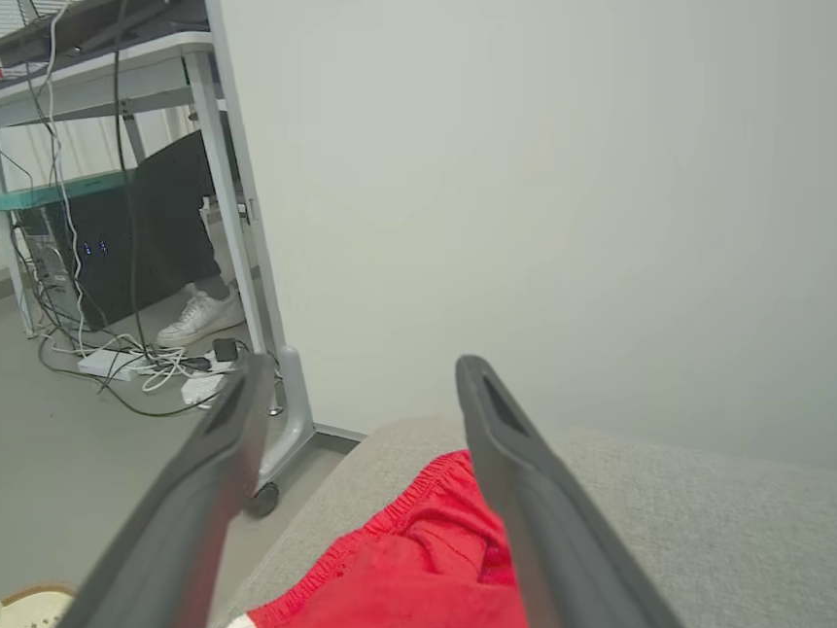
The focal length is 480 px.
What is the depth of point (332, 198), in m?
0.708
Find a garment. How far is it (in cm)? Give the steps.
Pixel: (173, 183)
Edge pixels: (163, 148), (191, 281)
Size in pixels = √((191 - 163)² + (281 - 148)²) = 136 px
True size ≈ 45.1 cm
Distance from the camera = focal length × true size / size in pixels = 480 × 45.1 / 136 = 159.2 cm
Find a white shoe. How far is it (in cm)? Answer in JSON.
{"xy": [212, 314], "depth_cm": 161.0}
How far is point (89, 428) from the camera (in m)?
1.188
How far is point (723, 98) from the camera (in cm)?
45.7
